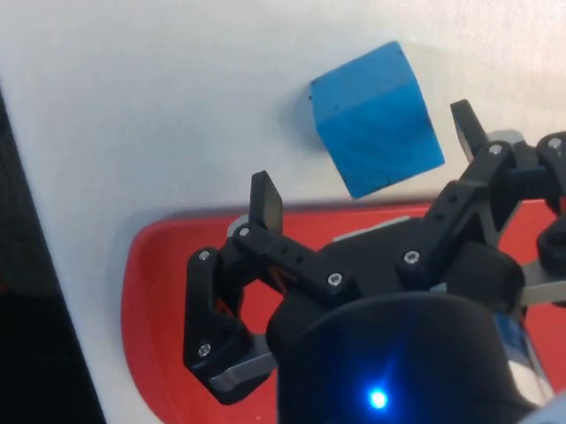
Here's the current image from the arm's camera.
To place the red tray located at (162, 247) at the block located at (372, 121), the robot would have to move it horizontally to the right in the image.
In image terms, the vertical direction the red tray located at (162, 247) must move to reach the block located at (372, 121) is up.
